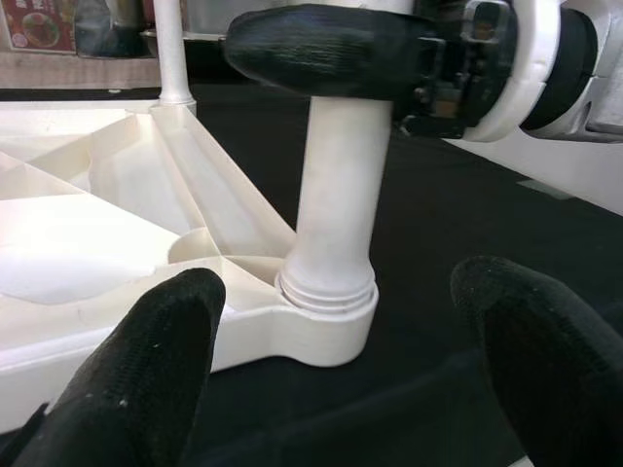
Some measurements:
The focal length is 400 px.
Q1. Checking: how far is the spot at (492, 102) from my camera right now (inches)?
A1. 6.3 inches

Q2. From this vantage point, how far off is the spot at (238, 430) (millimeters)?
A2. 196 millimeters

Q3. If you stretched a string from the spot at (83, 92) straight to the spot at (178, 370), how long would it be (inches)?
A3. 34.7 inches

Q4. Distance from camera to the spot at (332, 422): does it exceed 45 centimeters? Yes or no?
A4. no

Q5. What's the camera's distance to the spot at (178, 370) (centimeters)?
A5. 7.1 centimeters

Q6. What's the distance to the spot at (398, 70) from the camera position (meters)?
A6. 0.145 meters

